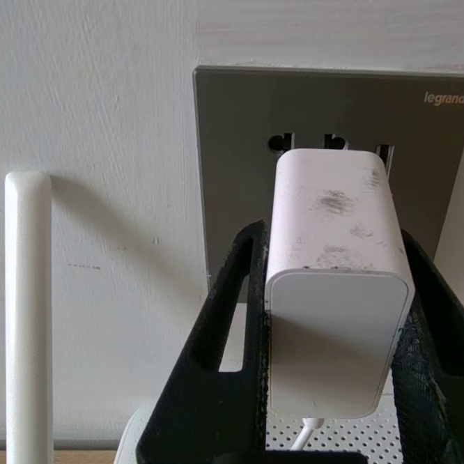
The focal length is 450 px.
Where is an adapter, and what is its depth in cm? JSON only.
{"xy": [336, 279], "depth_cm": 9.3}
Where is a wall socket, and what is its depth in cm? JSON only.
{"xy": [228, 140], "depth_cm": 14.5}
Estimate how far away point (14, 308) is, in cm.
15.4
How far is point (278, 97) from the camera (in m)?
0.138
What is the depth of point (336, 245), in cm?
9.7
